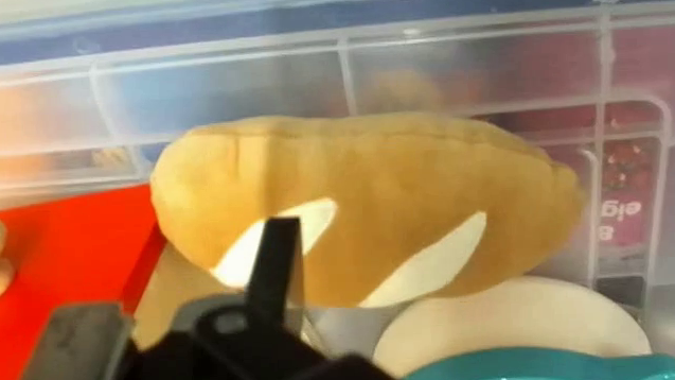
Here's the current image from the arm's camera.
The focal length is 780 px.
**Please tell me the depth of pixel x=254, y=358 as seen from the camera. Measure in inches.**
Looks like 4.2 inches.

**Find the depth of pixel x=670, y=91. Measure in inches.**
It's 9.8 inches away.

**Based on this photo, what's the distance between pixel x=233, y=223 and pixel x=570, y=362 (inches)?**
~5.7 inches

